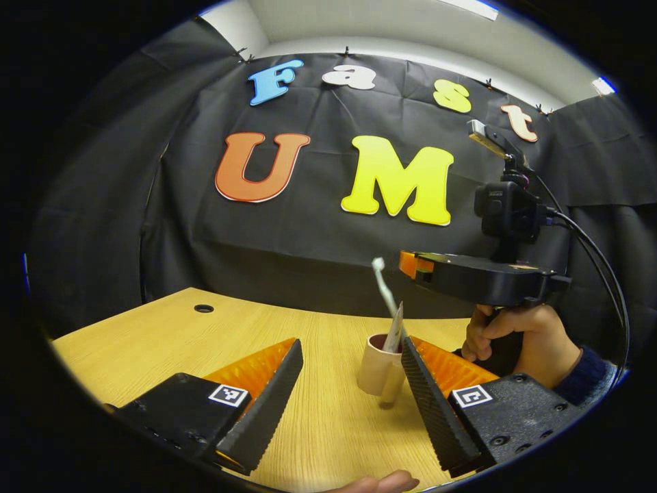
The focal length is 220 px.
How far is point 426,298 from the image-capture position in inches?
24.47

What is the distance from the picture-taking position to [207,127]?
61.1 cm

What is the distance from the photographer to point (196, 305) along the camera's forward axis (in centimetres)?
49.6

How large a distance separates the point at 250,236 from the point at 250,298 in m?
0.216

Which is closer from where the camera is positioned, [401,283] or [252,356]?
[252,356]

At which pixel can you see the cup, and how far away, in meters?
(375, 367), 0.247 meters

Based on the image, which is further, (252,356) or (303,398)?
(303,398)

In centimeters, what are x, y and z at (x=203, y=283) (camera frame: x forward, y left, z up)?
(63.7, 42.0, -13.5)

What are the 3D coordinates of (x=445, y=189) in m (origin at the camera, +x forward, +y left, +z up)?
(0.623, -0.376, 0.218)

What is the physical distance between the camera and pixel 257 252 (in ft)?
2.044

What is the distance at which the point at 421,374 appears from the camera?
0.295 ft

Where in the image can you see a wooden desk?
(148,342)

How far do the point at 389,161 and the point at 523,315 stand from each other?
651 mm

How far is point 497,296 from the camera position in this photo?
0.318ft

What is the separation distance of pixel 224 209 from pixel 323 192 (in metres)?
0.316

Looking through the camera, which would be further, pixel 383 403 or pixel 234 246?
pixel 234 246

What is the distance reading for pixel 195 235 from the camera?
0.615 m

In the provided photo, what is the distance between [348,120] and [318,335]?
765 mm

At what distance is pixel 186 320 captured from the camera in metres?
0.390
